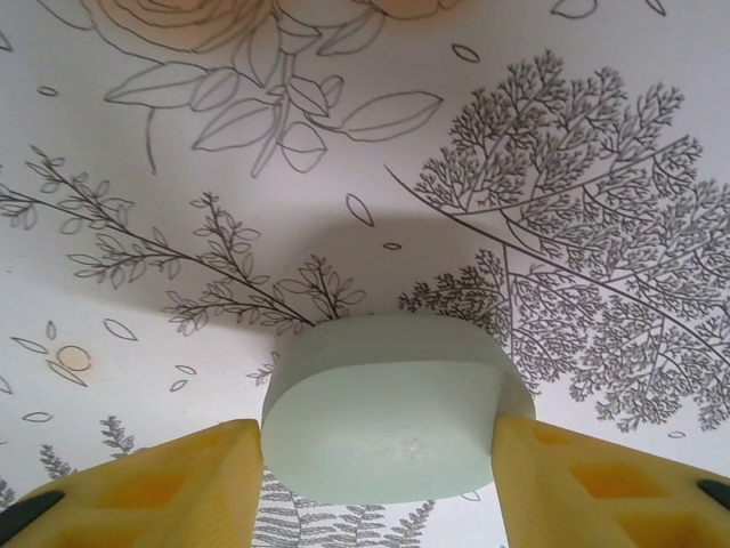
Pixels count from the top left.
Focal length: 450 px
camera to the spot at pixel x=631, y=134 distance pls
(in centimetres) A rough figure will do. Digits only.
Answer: 10
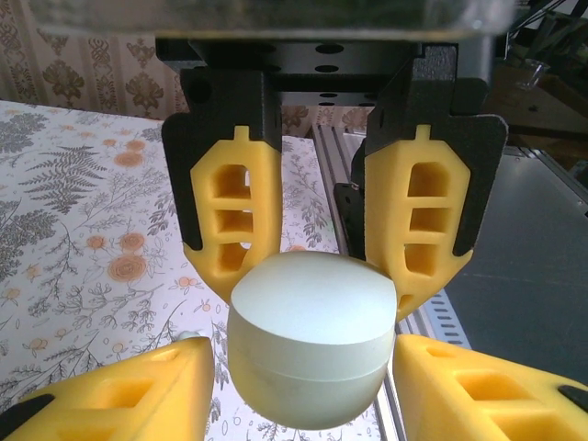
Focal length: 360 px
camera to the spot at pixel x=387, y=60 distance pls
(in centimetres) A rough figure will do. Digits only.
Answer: 9
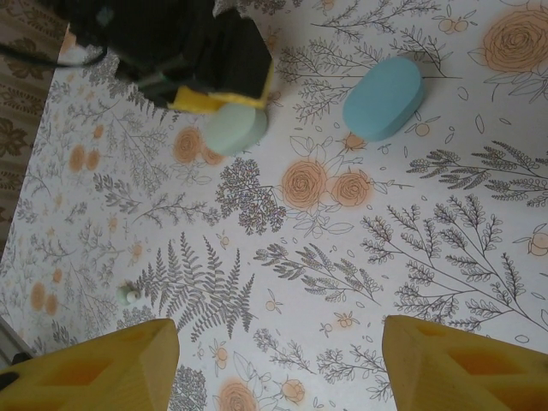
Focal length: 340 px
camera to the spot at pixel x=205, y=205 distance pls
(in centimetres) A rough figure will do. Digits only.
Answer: 33
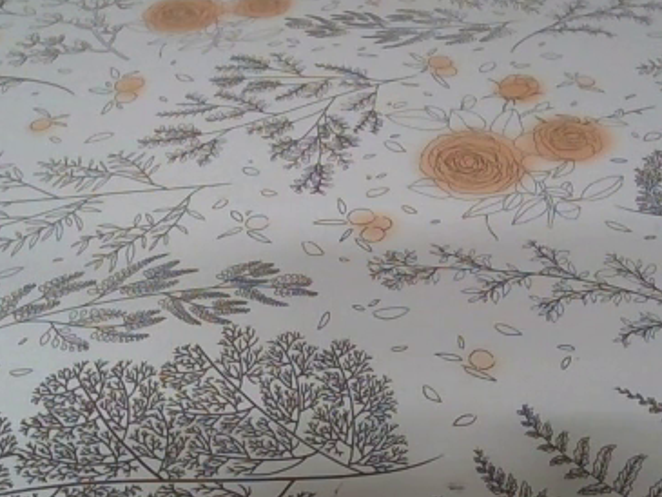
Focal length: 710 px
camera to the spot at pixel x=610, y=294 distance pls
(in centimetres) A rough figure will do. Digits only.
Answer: 22
